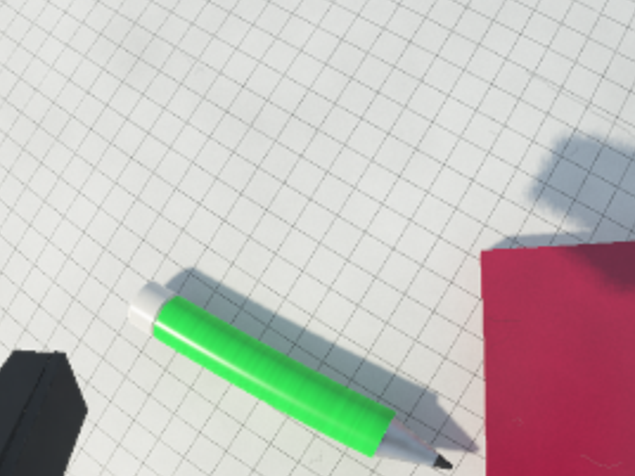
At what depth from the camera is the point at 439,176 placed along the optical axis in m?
0.199

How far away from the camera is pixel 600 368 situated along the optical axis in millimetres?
176

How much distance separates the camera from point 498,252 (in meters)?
0.185

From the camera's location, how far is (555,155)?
194mm

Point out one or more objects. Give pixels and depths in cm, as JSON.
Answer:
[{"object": "tile", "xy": [600, 368], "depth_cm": 17.6}, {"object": "marker", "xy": [278, 377], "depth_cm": 18.5}]

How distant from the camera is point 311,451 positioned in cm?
19.4

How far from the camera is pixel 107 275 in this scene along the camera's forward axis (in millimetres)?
213

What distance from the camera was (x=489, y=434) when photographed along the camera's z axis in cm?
17.9
